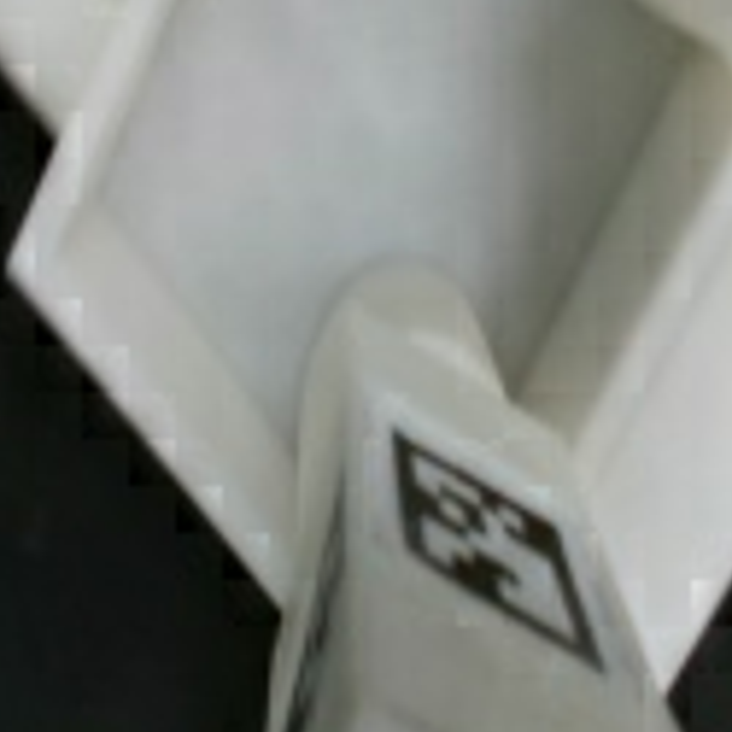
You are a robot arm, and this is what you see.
The distance from the camera to the point at (x=465, y=266) exceeds that to the point at (x=529, y=553) by 55 mm.
The distance from the camera to the point at (x=529, y=354) exceeds that to the point at (x=717, y=442) by 25 mm.
The real-world distance between the point at (x=717, y=442) and the point at (x=529, y=553) is approximately 46 mm.
From the lens, the point at (x=389, y=166) is about 146 mm away.
The direct distance between the point at (x=623, y=570) and the point at (x=389, y=166) works out to 50 mm.
Measured from the camera, the point at (x=582, y=313) is 143 mm away.
The point at (x=465, y=266) and the point at (x=529, y=354) are 14 mm apart.
